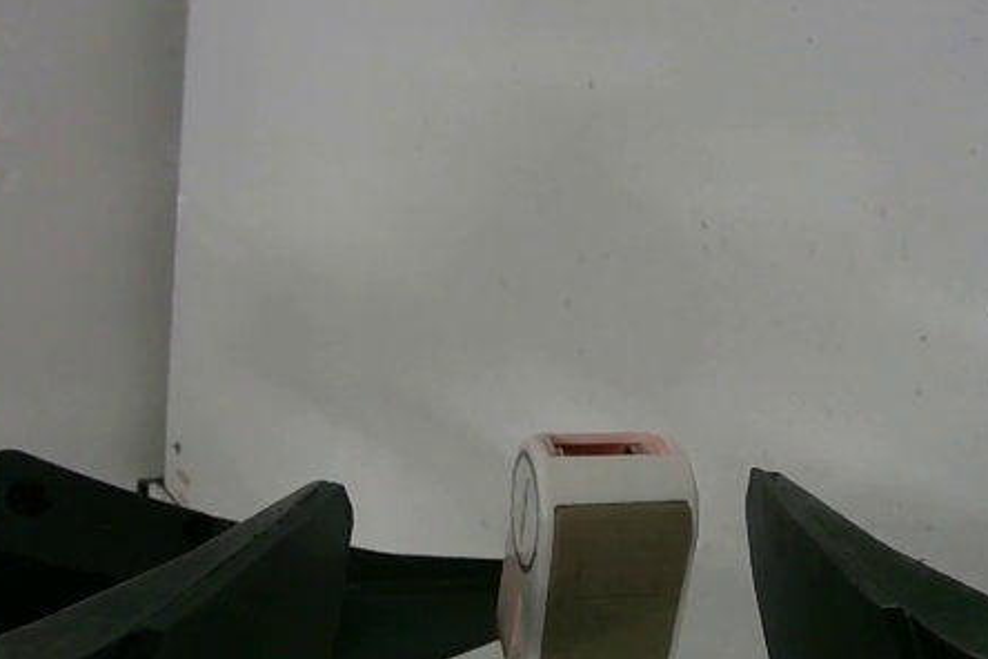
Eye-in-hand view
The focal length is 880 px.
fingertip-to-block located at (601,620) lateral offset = Right by 1 cm.
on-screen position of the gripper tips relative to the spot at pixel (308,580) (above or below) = Above.
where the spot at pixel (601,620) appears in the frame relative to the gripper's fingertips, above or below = Below.
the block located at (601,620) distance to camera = 15 cm.
